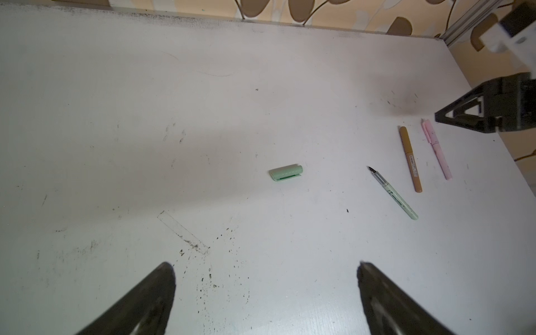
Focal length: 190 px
Q1. 20 inches forward along the gripper axis — would that still leave it short of the green pen? Yes or no?
A1. no

Q2. How much lateral travel brings the tool tip in line with the green pen? Reply in plain English.
A2. Measured left/right from the fingertips, the green pen sits 9.8 inches right.

